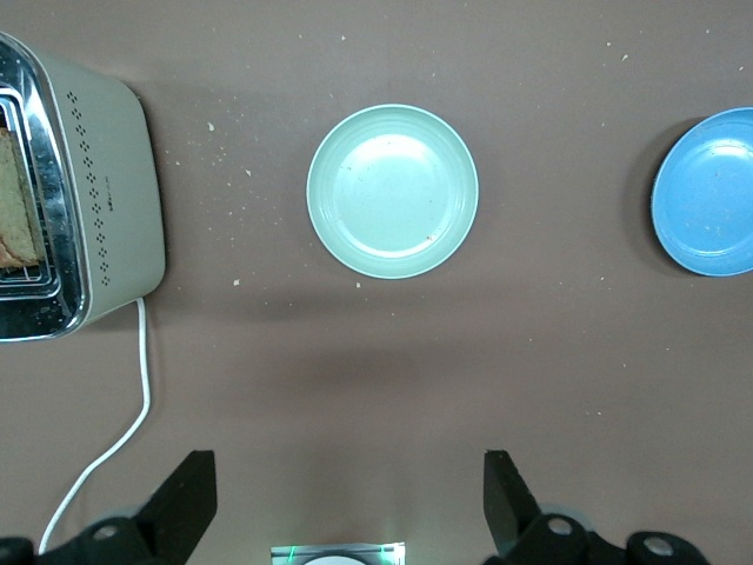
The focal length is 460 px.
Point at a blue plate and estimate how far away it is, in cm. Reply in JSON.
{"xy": [705, 192], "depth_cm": 55.2}
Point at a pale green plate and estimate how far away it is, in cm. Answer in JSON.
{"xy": [393, 190], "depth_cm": 54.5}
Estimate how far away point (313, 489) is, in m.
0.641
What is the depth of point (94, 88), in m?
0.419
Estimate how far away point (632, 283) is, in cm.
58.7
